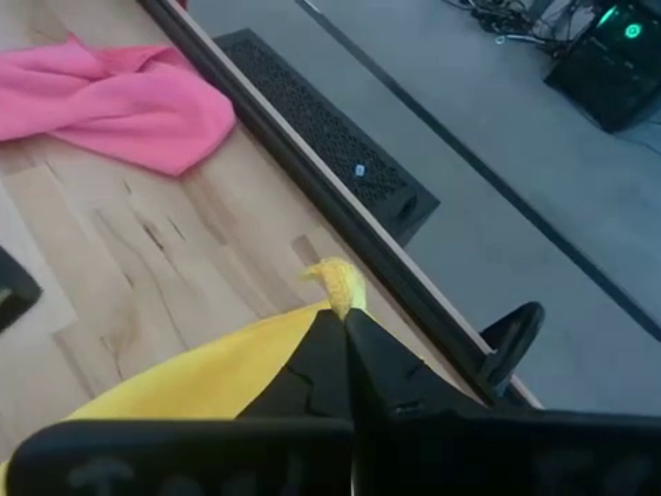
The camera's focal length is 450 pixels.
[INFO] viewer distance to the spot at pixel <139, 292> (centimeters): 33.2
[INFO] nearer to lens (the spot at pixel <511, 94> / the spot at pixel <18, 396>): spot at pixel <18, 396>
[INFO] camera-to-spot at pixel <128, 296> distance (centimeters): 32.8
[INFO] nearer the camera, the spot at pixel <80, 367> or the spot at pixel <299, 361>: spot at pixel <299, 361>
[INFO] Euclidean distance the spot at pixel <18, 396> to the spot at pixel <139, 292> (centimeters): 10.3
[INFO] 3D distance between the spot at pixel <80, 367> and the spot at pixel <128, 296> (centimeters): 6.1
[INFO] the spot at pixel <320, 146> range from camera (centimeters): 86.3
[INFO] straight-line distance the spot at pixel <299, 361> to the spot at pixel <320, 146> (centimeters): 81.6
